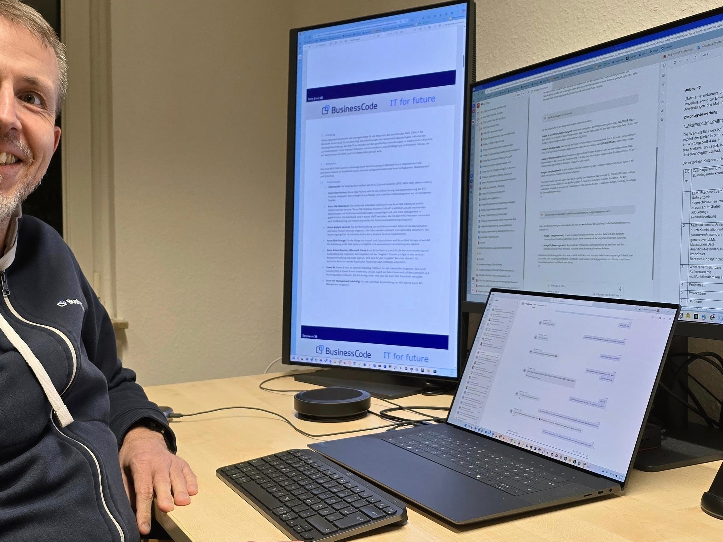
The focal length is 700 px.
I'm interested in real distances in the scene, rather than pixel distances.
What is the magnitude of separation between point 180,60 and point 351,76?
1022mm

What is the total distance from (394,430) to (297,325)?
22.2 inches

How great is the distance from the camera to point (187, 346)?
2.38 m

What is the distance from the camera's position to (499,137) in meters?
1.32

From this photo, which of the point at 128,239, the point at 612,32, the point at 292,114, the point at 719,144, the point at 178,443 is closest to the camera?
the point at 719,144

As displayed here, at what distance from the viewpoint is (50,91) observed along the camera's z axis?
3.51ft

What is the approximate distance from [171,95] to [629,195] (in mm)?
1695

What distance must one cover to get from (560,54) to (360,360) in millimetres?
767

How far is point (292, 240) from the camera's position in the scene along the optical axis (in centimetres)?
160

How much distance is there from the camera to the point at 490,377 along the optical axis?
3.37ft

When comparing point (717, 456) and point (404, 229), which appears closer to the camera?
point (717, 456)

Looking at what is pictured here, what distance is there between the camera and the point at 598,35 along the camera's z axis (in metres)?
1.37

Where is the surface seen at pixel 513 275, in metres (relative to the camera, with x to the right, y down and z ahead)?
(0.28, 0.01, 1.28)

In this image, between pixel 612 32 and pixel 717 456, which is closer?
pixel 717 456

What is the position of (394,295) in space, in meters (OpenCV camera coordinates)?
(0.07, 0.05, 1.47)

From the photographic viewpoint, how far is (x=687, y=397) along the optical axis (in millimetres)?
1129

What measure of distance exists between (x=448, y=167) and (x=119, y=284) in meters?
1.30

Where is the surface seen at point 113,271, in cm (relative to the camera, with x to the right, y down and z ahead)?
(-80, 0, 227)

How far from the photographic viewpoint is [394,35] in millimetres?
1490

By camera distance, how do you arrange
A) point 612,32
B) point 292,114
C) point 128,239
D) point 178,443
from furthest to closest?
point 128,239 > point 292,114 > point 612,32 > point 178,443

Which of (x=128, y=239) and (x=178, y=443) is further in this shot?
(x=128, y=239)

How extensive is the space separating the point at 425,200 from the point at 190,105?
122cm

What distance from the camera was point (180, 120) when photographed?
2.33m
